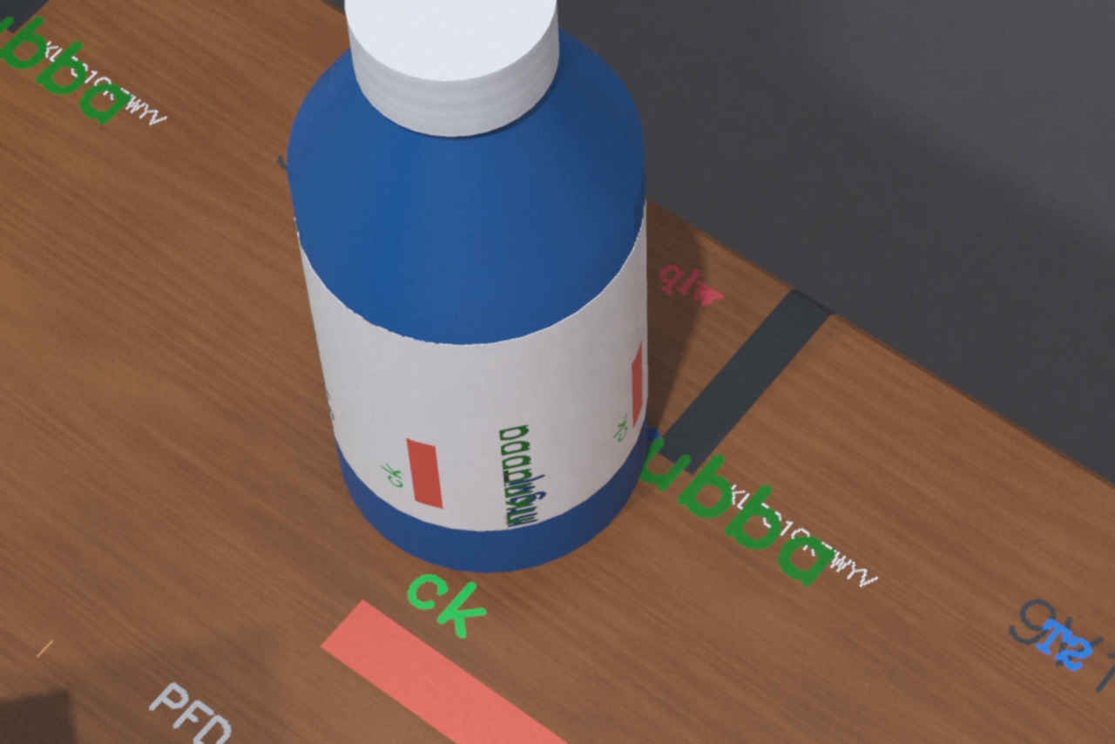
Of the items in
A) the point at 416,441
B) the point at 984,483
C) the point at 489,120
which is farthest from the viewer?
the point at 984,483

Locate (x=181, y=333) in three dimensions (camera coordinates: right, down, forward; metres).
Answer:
(-0.068, -0.007, 0.550)

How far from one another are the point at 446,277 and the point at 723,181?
1.970 ft

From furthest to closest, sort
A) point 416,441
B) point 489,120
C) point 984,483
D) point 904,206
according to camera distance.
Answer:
point 904,206 → point 984,483 → point 416,441 → point 489,120

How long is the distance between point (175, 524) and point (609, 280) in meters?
0.106

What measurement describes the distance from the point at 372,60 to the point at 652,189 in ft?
2.142

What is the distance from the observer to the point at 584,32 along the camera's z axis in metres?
1.031

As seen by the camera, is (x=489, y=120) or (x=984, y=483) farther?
(x=984, y=483)

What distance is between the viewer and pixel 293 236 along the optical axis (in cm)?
56.0

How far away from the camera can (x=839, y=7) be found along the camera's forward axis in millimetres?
922

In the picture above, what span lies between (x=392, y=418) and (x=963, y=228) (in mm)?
507

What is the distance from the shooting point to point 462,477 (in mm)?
494

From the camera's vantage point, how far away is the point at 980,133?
0.922 metres

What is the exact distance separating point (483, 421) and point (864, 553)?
0.264ft

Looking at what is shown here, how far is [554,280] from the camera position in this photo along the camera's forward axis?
17.79 inches

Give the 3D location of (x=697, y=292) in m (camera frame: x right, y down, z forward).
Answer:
(0.025, -0.014, 0.551)

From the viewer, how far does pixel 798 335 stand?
21.47 inches

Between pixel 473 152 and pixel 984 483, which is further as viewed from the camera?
pixel 984 483

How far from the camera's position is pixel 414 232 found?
0.446 metres

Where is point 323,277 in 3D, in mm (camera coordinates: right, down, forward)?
(-36, -14, 465)

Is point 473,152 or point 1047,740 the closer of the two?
point 473,152

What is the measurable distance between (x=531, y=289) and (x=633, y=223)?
2.2 cm

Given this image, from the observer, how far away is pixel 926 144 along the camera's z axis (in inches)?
37.19
